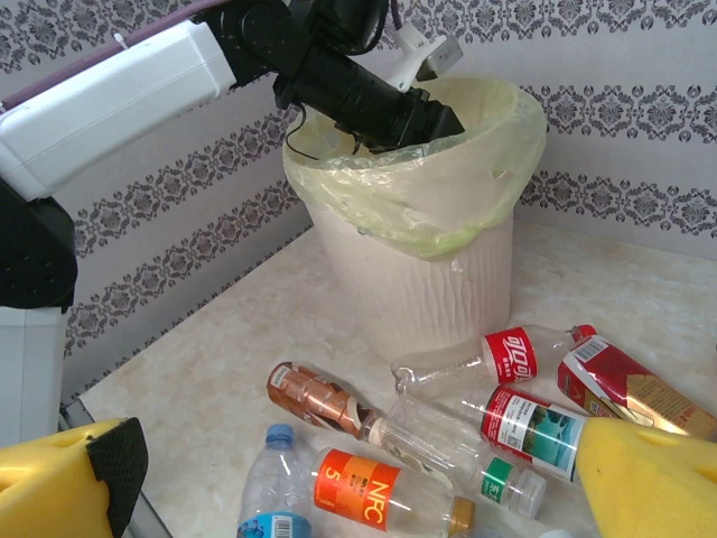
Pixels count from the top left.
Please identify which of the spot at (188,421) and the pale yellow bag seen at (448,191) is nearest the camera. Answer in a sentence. Of the spot at (188,421) and the pale yellow bag seen at (448,191), the shallower in depth is the pale yellow bag seen at (448,191).
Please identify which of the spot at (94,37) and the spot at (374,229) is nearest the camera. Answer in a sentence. Of the spot at (94,37) and the spot at (374,229), the shallower in depth is the spot at (374,229).
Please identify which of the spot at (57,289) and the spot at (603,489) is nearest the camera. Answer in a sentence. Of the spot at (57,289) and the spot at (603,489), the shallower in depth is the spot at (603,489).
